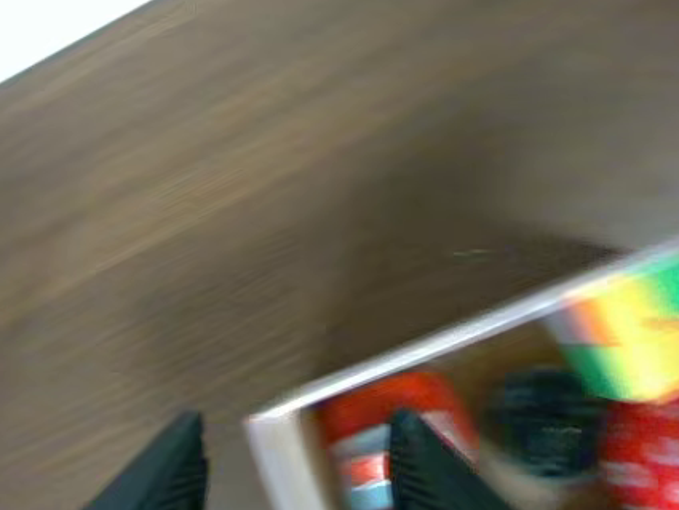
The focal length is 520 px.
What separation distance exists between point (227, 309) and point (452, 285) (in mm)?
124

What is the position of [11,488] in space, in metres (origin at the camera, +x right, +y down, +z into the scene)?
(-0.186, 0.133, 0.280)

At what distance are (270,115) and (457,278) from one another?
0.14 metres

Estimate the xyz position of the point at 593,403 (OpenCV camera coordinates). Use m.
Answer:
(0.114, 0.067, 0.241)

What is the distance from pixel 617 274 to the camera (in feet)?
0.73

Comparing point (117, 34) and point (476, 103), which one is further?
point (117, 34)

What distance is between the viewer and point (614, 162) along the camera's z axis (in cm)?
28.5

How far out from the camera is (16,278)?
29.9 centimetres

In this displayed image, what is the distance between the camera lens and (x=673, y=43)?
29.3 cm

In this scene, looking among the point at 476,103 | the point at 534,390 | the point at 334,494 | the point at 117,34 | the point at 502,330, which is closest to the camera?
the point at 334,494

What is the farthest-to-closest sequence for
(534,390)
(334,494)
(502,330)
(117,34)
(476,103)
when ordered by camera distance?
(117,34) > (476,103) > (502,330) > (534,390) > (334,494)

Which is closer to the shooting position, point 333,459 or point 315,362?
point 333,459

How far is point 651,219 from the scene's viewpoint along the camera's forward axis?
27.9cm

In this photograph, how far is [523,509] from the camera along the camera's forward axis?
259 mm

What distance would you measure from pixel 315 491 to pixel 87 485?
16.3 centimetres

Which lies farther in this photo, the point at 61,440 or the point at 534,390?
the point at 61,440

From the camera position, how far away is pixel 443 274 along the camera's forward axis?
0.924 feet

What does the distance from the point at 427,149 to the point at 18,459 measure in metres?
0.29

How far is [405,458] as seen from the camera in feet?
0.27

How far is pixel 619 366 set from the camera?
0.22 metres

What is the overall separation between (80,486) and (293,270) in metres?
0.17

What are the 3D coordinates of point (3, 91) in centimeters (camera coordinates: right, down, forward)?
(-21.9, -10.7, 32.1)

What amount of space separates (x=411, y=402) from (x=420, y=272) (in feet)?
0.26
